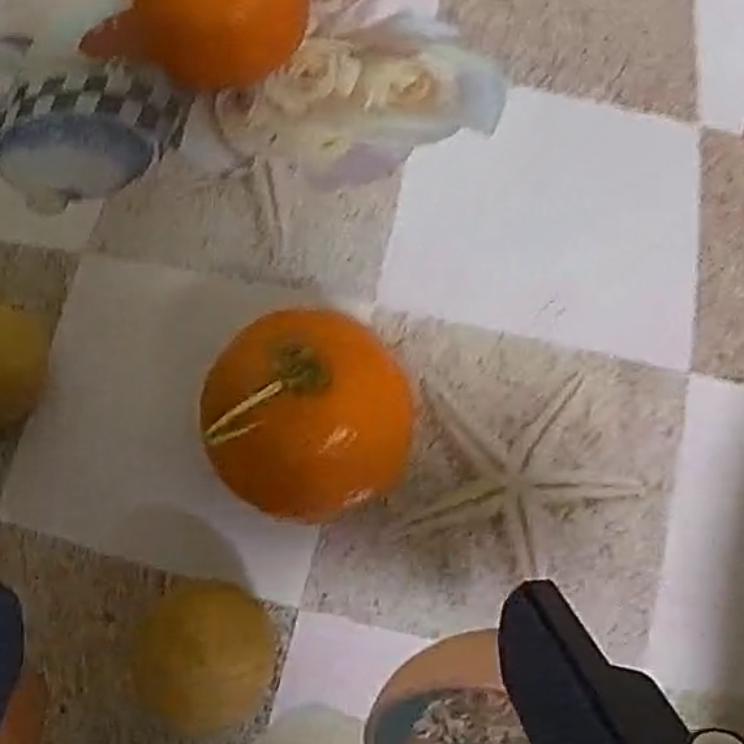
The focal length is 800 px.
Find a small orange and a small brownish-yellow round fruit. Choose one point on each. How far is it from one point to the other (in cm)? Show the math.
Small orange: pixel (305, 401), depth ≈ 12.1 cm
Small brownish-yellow round fruit: pixel (203, 643), depth ≈ 12.5 cm
Difference across the image ≈ 4.2 cm
Depth difference = 12.5 - 12.1 = 0.4 cm
Total distance = √(difference across the image² + depth difference²) = √(4.2² + 0.4²) = 4.2 cm
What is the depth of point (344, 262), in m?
0.162
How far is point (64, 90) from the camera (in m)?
0.190
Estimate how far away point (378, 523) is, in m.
0.145
